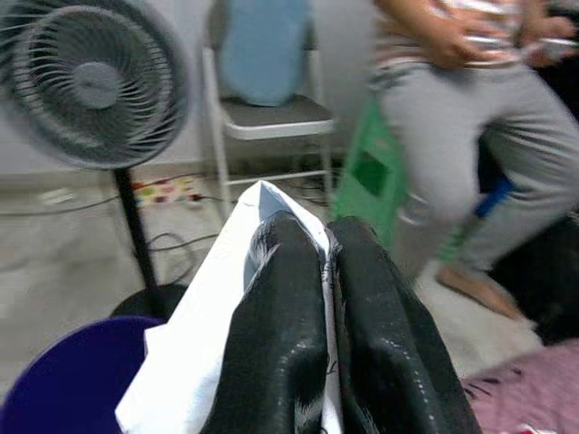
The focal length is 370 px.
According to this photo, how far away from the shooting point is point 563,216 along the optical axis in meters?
0.941

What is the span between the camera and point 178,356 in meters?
0.090

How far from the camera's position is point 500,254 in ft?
3.117

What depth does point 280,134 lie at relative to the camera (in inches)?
45.12

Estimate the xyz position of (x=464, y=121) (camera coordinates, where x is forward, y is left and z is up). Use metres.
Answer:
(0.793, -0.378, 0.199)

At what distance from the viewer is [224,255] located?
107mm

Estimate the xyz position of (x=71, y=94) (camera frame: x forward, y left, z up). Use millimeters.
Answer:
(512, 304, 166)

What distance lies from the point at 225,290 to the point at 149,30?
0.534m

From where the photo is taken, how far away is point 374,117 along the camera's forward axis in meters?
1.059

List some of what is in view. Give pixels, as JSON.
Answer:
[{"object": "bin", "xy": [53, 380]}]

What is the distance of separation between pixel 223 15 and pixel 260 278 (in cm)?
134.2

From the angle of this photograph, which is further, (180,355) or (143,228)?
(143,228)

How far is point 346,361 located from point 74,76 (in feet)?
1.885

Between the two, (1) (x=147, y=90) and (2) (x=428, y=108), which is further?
(2) (x=428, y=108)

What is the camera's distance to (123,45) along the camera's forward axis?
0.512 metres

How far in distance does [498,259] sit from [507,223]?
4.69 inches

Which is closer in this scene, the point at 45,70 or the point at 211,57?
the point at 45,70

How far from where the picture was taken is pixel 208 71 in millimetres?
1232
